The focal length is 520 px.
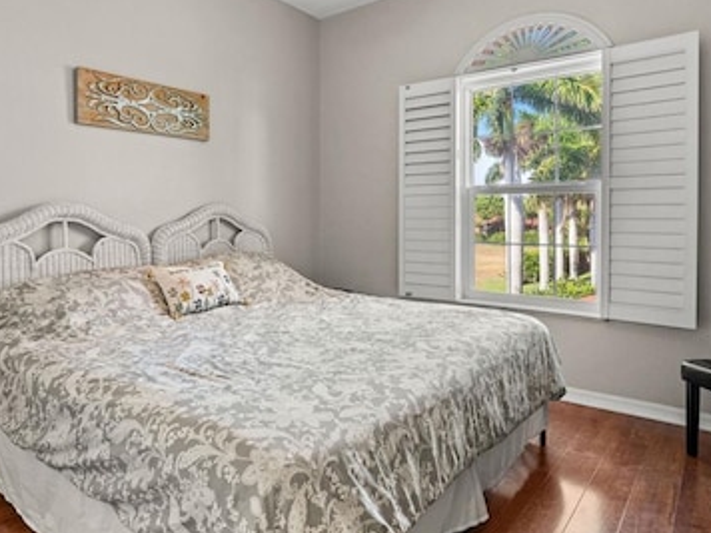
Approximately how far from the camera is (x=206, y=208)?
3350 mm

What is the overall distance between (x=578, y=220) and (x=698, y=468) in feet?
4.73

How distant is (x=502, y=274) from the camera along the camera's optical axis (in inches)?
146

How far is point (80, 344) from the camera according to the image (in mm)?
2014

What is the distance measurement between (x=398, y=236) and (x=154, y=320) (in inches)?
82.3

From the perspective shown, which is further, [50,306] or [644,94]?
[644,94]

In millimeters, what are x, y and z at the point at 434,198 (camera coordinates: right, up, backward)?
(534, 502, -3798)

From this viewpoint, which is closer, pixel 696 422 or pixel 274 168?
pixel 696 422

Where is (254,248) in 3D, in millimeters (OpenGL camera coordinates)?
(-761, 143, -3754)

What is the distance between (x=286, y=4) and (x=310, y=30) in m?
0.32

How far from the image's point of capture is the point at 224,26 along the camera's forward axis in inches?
135

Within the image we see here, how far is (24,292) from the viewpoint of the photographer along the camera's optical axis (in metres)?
2.17

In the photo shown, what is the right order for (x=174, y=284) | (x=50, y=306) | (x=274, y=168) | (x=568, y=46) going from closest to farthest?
(x=50, y=306)
(x=174, y=284)
(x=568, y=46)
(x=274, y=168)

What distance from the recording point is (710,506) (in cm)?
233

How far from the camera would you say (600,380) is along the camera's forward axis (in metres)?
3.38

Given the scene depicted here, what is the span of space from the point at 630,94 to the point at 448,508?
247 cm

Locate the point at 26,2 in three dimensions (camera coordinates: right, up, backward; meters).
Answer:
(-1.68, 1.34, -2.37)

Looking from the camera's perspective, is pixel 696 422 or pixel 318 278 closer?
pixel 696 422

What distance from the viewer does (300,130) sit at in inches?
163

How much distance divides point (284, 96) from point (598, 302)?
259 cm

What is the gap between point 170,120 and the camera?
3.10 meters

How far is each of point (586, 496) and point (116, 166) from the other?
2808mm

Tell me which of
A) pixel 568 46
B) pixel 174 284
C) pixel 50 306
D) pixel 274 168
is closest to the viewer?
pixel 50 306
